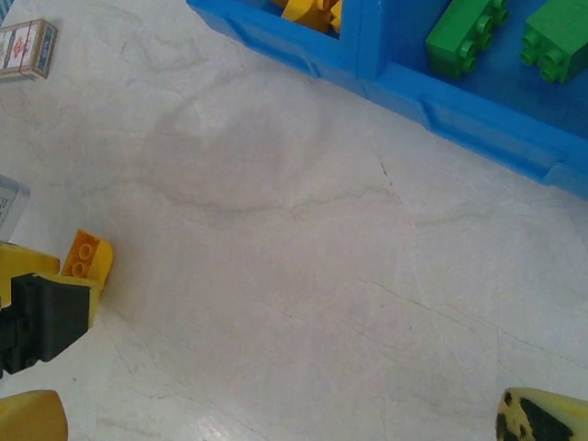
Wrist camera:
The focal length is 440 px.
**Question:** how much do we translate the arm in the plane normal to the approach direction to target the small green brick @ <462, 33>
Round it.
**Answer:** Just 10 cm right and 7 cm up.

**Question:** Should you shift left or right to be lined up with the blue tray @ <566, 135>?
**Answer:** From what I can see, right.

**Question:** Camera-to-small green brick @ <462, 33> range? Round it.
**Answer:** Estimated at 24 cm.

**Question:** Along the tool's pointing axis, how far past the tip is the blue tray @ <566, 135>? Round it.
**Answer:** 13 cm more.

